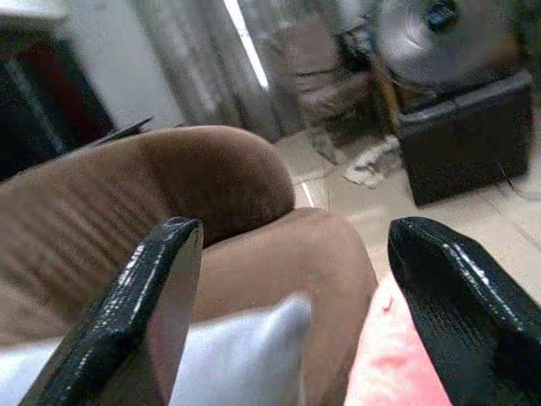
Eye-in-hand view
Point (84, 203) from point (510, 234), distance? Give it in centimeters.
110.3 cm
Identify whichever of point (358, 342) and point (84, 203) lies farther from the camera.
Point (84, 203)
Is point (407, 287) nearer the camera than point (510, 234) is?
Yes
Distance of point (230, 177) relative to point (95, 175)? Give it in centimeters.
32.7 cm
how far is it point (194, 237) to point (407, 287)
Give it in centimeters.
6.0 cm
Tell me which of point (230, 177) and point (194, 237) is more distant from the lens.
Point (230, 177)
